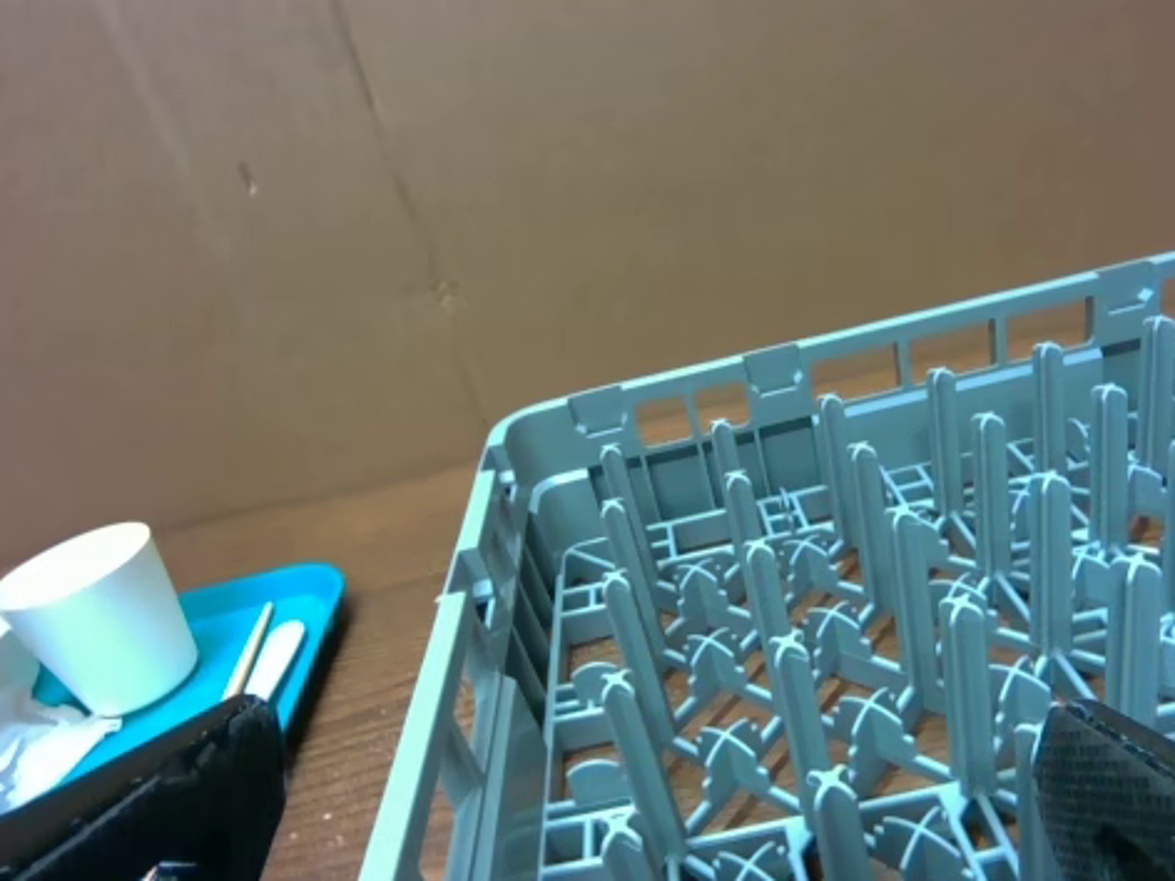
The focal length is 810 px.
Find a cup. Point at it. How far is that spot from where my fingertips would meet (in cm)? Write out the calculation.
Where the fingertips would meet: pixel (658, 741), depth ≈ 9.5 cm
Cup: pixel (88, 601), depth ≈ 39.4 cm
Forward = object depth - fingertip depth = 39.4 - 9.5 = 29.9 cm
Right of the fingertips ≈ -28.2 cm
Down from the fingertips ≈ 4.2 cm
Total distance = √(forward² + right² + down²) = √(29.9² + (-28.2)² + 4.2²) = 41.3 cm
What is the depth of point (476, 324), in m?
0.60
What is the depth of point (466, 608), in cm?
28.5
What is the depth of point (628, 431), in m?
0.43
